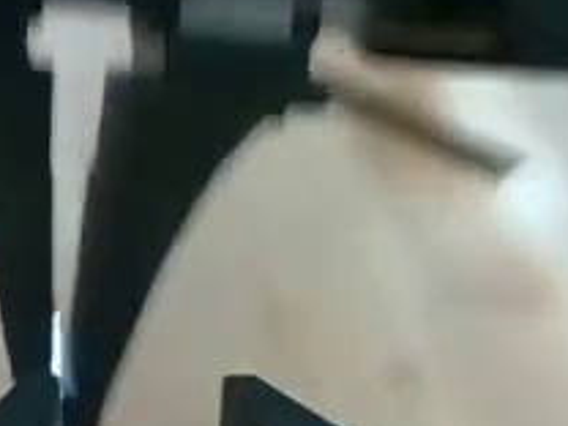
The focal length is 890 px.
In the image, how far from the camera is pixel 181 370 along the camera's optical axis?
218mm

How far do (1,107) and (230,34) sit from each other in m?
0.04

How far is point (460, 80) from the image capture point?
37.0cm

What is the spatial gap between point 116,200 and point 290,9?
4.3 cm

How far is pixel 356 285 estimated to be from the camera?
260 millimetres

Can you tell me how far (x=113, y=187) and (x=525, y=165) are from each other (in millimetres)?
211

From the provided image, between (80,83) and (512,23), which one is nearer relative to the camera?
(512,23)

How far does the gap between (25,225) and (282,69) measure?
5.2 cm

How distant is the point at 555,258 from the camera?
295 mm

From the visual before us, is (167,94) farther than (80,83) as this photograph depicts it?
No

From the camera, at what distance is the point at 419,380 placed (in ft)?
0.78

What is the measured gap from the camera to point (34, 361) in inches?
6.22

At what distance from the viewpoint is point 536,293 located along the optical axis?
0.28 metres

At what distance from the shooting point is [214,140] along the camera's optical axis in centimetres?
15.5

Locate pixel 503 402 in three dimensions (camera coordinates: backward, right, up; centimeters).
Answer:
(-24.1, 5.4, -4.8)

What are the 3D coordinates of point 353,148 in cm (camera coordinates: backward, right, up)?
(-31.3, 2.1, 2.1)

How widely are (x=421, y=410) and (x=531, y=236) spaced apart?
91 mm

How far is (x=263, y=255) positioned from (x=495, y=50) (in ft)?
0.39

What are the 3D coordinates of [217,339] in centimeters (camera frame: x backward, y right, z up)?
(-22.9, -1.8, -3.3)

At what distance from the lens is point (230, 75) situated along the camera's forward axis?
0.15m
